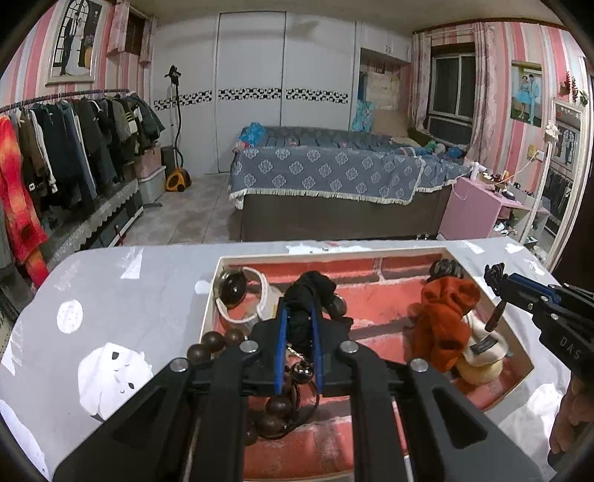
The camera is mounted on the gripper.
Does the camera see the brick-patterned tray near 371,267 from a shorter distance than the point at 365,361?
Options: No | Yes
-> No
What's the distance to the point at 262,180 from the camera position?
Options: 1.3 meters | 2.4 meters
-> 1.3 meters
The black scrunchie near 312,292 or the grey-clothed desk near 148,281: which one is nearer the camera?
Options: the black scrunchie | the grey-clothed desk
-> the black scrunchie
